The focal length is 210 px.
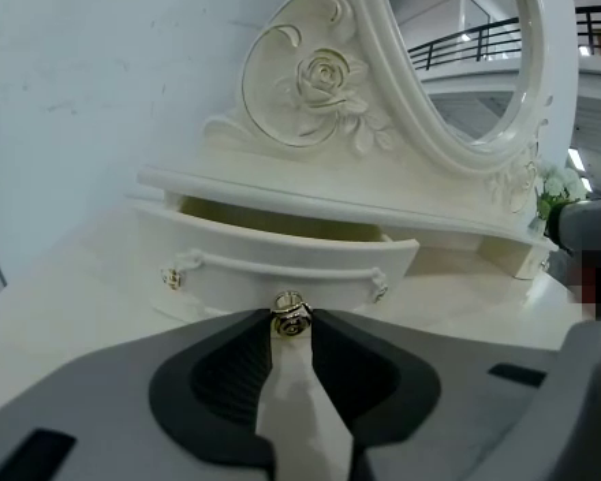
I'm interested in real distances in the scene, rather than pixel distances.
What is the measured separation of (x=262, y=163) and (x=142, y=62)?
215 millimetres

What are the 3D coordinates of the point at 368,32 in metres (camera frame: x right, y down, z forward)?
(0.077, -0.222, 0.151)

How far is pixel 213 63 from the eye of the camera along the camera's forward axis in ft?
0.594

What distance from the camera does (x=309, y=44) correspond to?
0.159 metres

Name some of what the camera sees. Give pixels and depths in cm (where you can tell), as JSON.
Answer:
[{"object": "shallow cream drawer", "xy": [279, 256]}, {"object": "small round metal knob", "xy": [290, 314]}, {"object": "carved rose-and-scroll ornament", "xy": [318, 79], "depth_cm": 16.6}]

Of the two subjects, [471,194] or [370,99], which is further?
[471,194]

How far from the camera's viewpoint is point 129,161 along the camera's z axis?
21.4 centimetres

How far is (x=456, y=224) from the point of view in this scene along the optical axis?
0.174 metres

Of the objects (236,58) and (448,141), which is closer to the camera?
(236,58)

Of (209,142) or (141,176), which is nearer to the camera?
(141,176)

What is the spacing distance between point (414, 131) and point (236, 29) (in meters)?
0.262

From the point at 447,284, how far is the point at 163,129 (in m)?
0.428

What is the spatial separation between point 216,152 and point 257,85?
0.084m

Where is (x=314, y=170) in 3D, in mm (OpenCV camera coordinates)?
(17, -83, 233)

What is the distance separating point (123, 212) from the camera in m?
0.218

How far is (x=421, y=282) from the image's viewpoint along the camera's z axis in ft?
0.808

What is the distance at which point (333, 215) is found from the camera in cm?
11.8

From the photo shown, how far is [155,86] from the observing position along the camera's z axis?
179 millimetres
